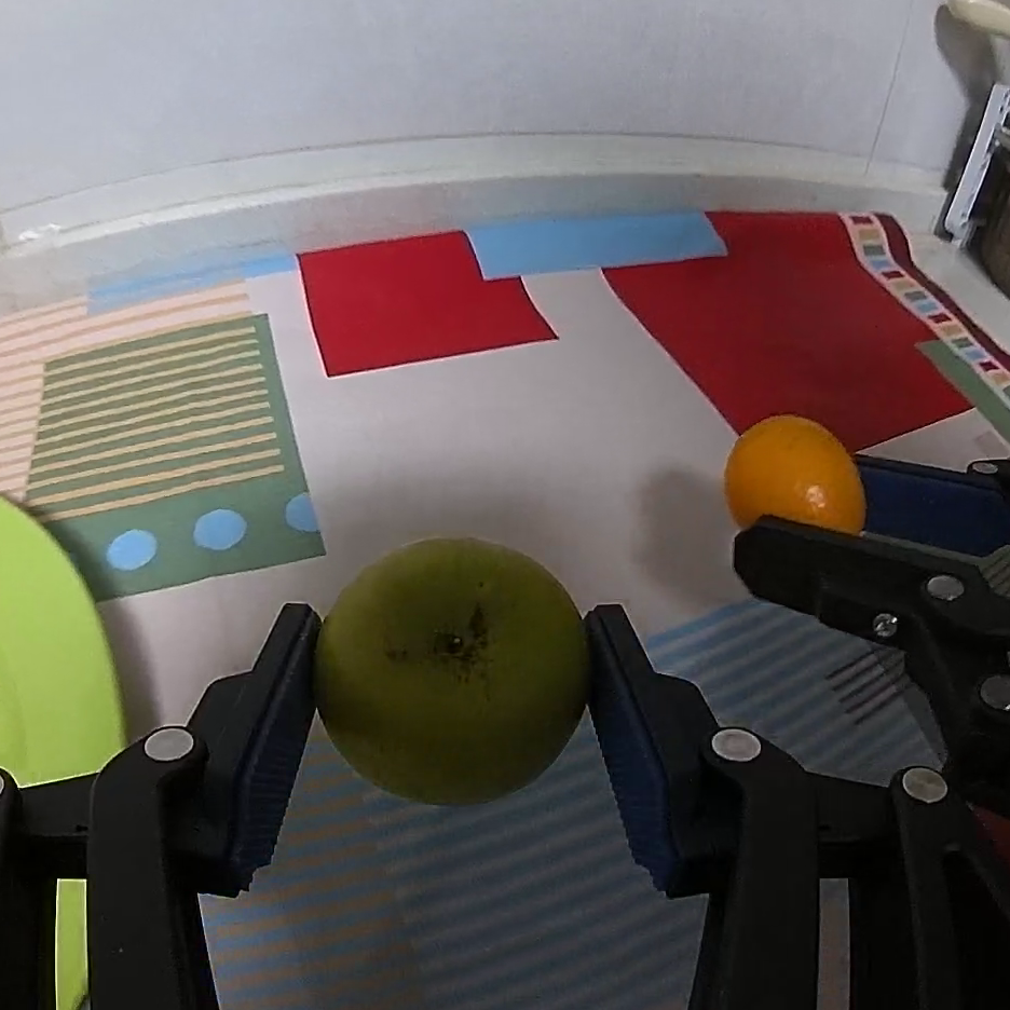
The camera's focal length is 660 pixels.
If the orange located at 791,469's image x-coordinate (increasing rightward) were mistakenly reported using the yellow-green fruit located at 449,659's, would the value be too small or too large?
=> Too small
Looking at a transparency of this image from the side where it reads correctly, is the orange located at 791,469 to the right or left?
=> Right
